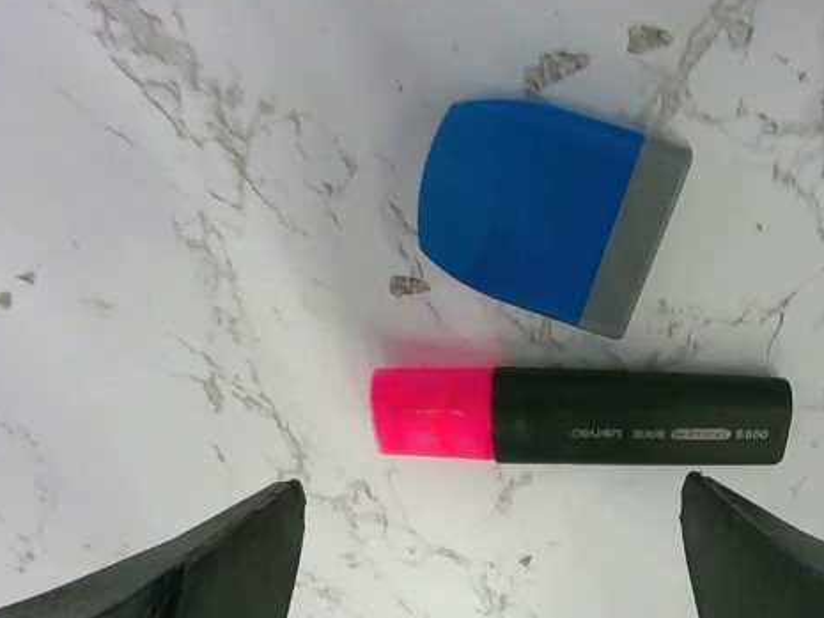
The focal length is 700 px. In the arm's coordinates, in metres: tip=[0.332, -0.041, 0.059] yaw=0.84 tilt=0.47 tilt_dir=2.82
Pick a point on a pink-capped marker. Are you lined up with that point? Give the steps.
Pink-capped marker: pixel (536, 415)
Going straight down, the gripper lands at: (515, 429)
Gap right in the picture ≈ 0.005 m
Gap up in the picture ≈ 0.003 m
Picture right, in the arm's axes = (cos(yaw), sin(yaw)) = (cos(0.84), sin(0.84)) = (0.667, 0.745)
Picture up, in the arm's axes = (-sin(yaw), cos(yaw)) = (-0.745, 0.667)
Move = gap right * picture right + gap up * picture up = 0.005 * (0.667, 0.745) + 0.003 * (-0.745, 0.667) = (0.001, 0.006) m
Target = tip + move = (0.332, -0.041) + (0.001, 0.006) = (0.333, -0.035) m
Distance to move = sqrt(0.001^2 + 0.006^2) = 0.006 m
Lined up (within 0.02 m)? 0.006 < 0.02, so yes
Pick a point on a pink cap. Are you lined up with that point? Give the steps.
Pink cap: pixel (429, 409)
Going straight down, the gripper lands at: (515, 429)
Gap right in the picture ≈ -0.023 m
Gap up in the picture ≈ 0.003 m
Picture right, in the arm's axes = (cos(yaw), sin(yaw)) = (cos(0.84), sin(0.84)) = (0.667, 0.745)
Picture up, in the arm's axes = (-sin(yaw), cos(yaw)) = (-0.745, 0.667)
Move = gap right * picture right + gap up * picture up = -0.023 * (0.667, 0.745) + 0.003 * (-0.745, 0.667) = (-0.018, -0.015) m
Target = tip + move = (0.332, -0.041) + (-0.018, -0.015) = (0.314, -0.056) m
Distance to move = sqrt((-0.018)^2 + (-0.015)^2) = 0.023 m
Lined up (within 0.02 m)? 0.023 >= 0.02, so no
